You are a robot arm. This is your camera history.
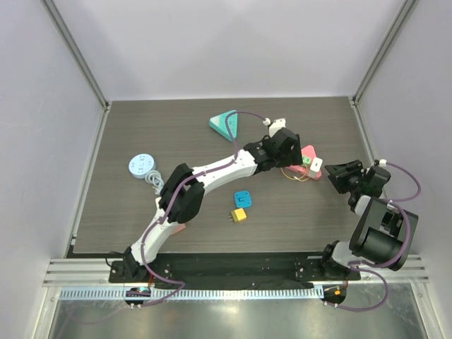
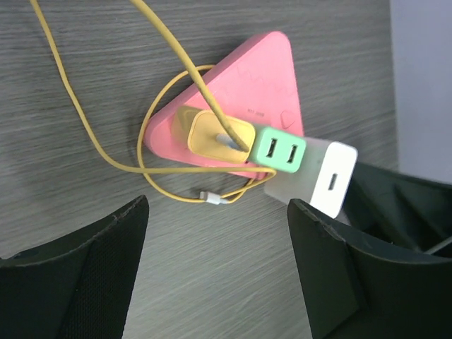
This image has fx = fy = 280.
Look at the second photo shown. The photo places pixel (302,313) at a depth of 12.7 in.
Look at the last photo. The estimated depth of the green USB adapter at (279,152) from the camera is 7.1 in.
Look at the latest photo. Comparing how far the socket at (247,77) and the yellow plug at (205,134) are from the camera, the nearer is the yellow plug.
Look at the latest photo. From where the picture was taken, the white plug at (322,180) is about 7.3 in away.
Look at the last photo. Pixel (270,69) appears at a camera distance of 8.3 in.
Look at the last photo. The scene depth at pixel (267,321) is 11.8 in.
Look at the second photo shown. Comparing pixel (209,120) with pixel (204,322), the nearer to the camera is pixel (209,120).
